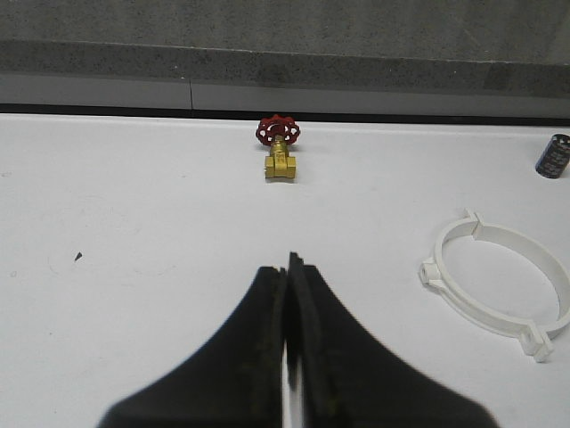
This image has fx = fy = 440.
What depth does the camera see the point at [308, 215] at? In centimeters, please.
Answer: approx. 45.9 centimeters
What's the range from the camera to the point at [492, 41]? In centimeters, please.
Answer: approx. 59.9 centimeters
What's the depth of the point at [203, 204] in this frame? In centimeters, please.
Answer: approx. 45.8 centimeters
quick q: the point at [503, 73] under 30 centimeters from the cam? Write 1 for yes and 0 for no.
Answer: 0
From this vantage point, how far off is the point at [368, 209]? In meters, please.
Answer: approx. 0.472 meters
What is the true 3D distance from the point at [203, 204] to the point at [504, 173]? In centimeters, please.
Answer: approx. 36.5 centimeters
